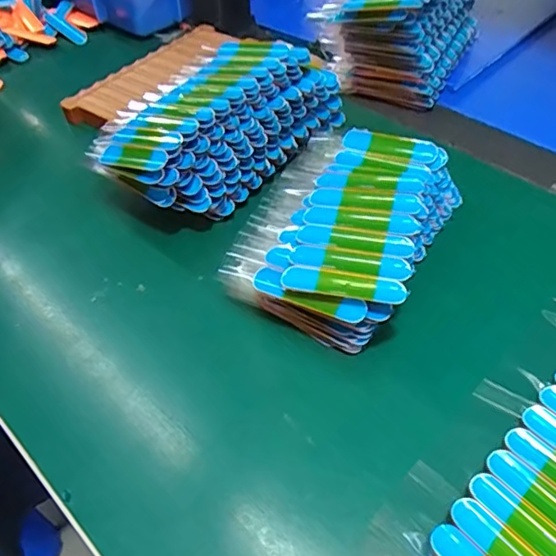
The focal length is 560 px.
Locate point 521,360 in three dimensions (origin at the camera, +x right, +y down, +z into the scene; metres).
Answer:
(0.123, 0.042, 0.282)

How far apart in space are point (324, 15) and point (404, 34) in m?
0.08

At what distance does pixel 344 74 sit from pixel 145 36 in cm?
22.0

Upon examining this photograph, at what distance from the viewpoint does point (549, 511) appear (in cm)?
23.4

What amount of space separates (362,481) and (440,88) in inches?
13.69

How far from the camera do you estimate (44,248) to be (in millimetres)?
353

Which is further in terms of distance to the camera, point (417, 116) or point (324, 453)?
point (417, 116)

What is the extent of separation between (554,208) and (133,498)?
30.8 centimetres

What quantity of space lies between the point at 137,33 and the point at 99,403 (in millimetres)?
428

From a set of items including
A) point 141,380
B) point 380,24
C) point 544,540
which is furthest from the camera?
point 380,24

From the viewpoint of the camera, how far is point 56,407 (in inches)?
11.08

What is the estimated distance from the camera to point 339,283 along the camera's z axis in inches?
11.11

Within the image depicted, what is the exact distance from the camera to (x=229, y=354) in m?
0.30

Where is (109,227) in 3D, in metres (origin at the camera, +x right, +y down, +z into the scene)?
(-0.114, -0.034, 0.377)

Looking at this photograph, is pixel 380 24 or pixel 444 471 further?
pixel 380 24

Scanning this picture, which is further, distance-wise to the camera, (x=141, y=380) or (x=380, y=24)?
(x=380, y=24)

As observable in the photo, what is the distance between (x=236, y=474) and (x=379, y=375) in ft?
0.28

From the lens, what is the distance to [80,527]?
24.0cm

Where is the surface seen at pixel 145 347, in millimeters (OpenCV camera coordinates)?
(-73, 38, 305)

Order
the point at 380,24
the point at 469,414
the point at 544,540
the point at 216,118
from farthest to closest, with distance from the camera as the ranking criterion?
1. the point at 380,24
2. the point at 216,118
3. the point at 469,414
4. the point at 544,540

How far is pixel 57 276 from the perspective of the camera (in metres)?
0.34

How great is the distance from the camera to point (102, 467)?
10.17 inches

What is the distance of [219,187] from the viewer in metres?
0.36
